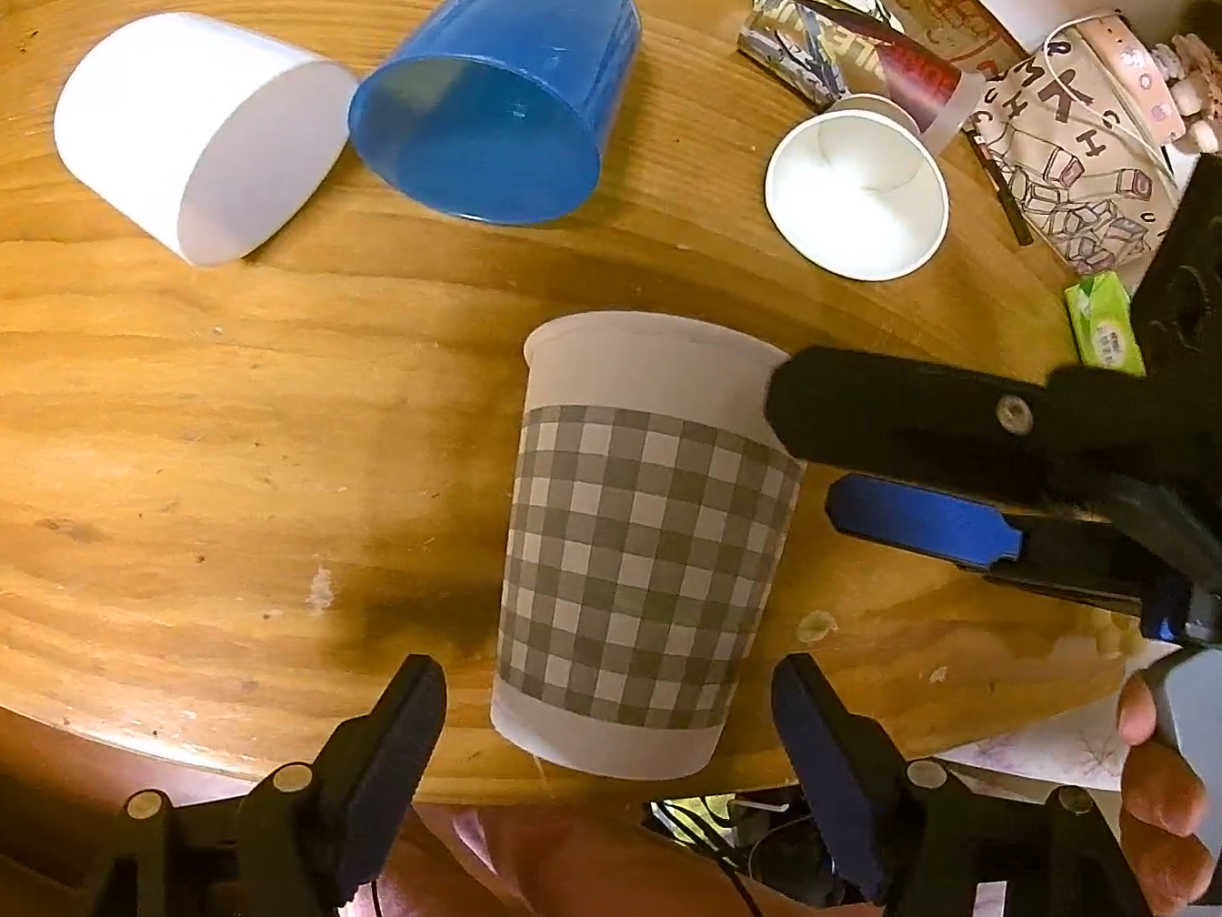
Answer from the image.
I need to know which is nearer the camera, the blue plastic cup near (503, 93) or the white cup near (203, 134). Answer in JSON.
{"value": "white cup"}

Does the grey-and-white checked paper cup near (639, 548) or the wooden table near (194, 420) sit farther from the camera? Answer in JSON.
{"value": "wooden table"}

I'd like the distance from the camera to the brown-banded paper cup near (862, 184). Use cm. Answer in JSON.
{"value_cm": 16.5}

